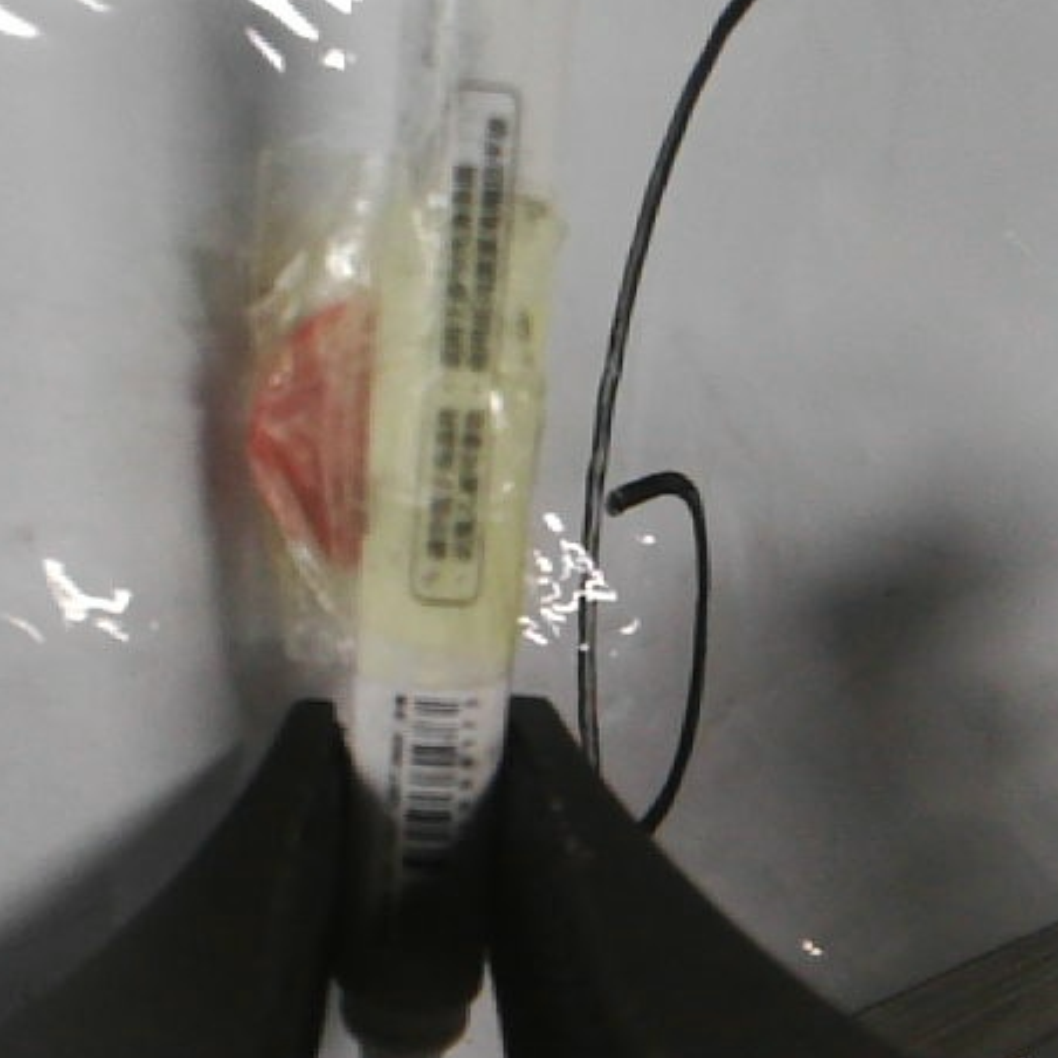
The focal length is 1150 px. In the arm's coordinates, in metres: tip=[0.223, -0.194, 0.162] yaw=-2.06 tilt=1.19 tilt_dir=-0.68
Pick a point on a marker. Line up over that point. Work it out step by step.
Marker: at (457, 481)
Spot straight below the gripper: (418, 784)
Error right in the picture: about -0.013 m, after correcting for the viewing angle (in raw pixels, the point is right of the landing spot)
Error up in the picture: about 0.010 m
Picture right, in the arm's axes = (cos(yaw), sin(yaw)) = (cos(-2.06), sin(-2.06)) = (-0.470, -0.883)
Picture up, in the arm's axes = (-sin(yaw), cos(yaw)) = (0.883, -0.470)
Move = error right * picture right + error up * picture up = -0.013 * (-0.470, -0.883) + 0.010 * (0.883, -0.470) = (0.015, 0.007) m
Target = tip + move = (0.223, -0.194) + (0.015, 0.007) = (0.238, -0.187) m
Length of the move = sqrt(0.015^2 + 0.007^2) = 0.017 m
Lined up already (within 0.02 m)? 0.017 < 0.02, so yes
